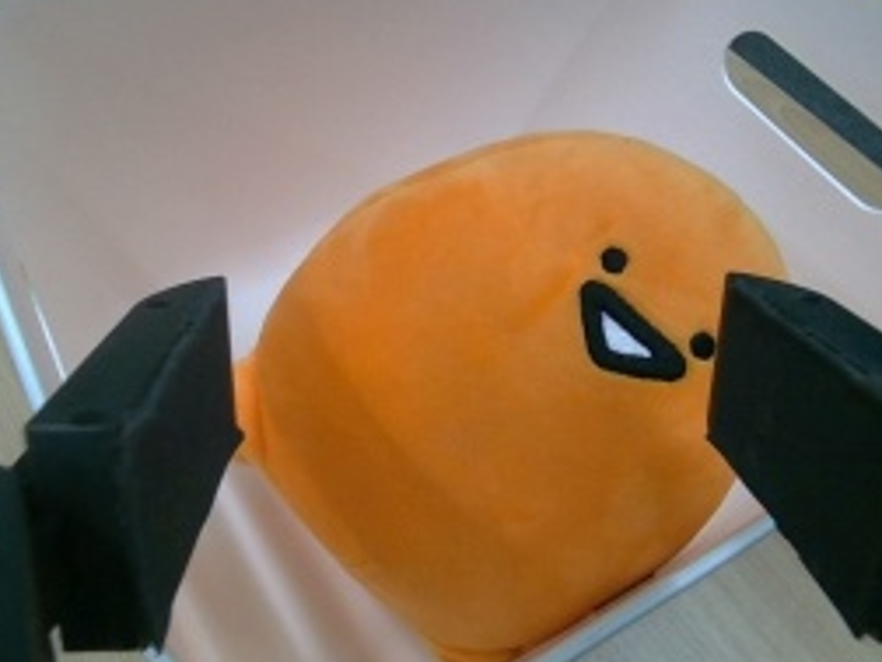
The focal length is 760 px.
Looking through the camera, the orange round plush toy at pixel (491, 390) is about 16.7 cm away.
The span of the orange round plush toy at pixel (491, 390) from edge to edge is 12.9 cm.
